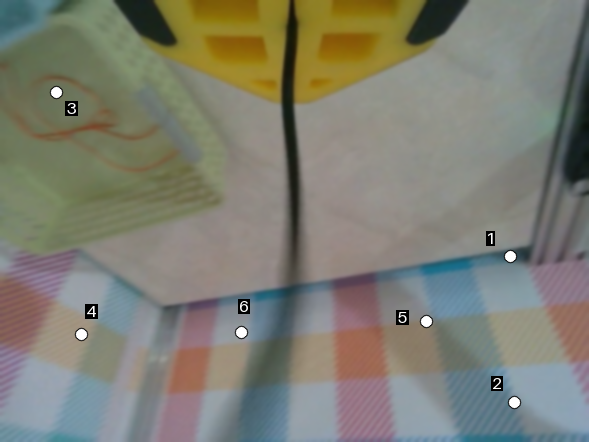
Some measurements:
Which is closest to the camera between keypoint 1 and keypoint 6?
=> The nearer one is keypoint 1.
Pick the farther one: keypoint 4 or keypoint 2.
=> Farther: keypoint 4
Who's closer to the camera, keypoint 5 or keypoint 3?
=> Keypoint 3 is nearer the lens.
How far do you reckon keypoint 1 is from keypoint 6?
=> 52.8 centimeters or so.
